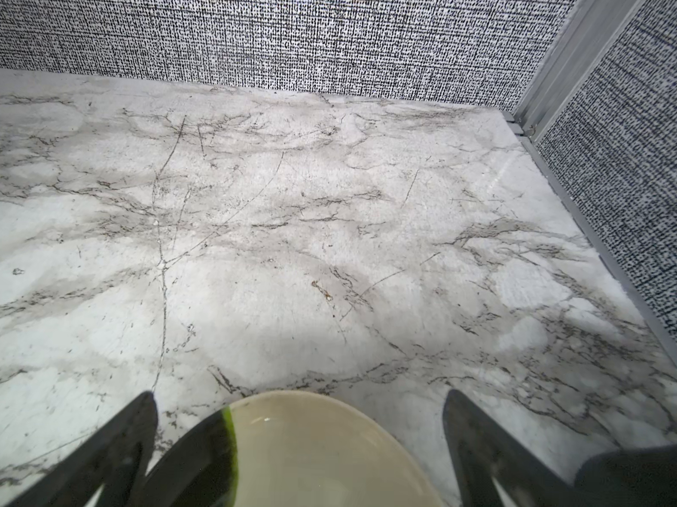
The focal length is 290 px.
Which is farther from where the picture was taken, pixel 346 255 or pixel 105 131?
pixel 105 131

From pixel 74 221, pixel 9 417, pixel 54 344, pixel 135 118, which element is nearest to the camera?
pixel 9 417

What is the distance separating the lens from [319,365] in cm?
18.2

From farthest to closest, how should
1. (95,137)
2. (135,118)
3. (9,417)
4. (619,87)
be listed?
(619,87) > (135,118) > (95,137) > (9,417)

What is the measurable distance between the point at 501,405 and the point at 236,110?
14.37 inches

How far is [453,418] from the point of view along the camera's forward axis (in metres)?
0.097

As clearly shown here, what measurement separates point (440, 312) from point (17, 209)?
0.348 metres

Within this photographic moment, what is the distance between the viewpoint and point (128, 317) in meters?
0.176

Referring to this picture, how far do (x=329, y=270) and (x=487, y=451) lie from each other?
15.4 centimetres

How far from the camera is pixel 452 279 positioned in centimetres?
23.8

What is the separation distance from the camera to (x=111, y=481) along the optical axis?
7.4cm

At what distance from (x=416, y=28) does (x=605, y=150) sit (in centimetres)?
24.6

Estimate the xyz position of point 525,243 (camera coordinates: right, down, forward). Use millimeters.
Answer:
(159, -8, 274)

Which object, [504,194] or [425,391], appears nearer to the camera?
[425,391]

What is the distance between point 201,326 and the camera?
182mm

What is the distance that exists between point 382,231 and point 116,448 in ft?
0.720

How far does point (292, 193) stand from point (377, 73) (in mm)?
208

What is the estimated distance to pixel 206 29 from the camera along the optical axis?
0.322 m

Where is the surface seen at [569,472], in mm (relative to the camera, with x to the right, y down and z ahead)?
(121, 109, 174)

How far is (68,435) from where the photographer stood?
13.6cm

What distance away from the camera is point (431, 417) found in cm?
17.7

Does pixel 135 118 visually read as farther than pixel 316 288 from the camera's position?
Yes

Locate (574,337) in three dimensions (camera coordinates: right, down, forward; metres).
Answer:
(0.161, 0.054, 0.225)
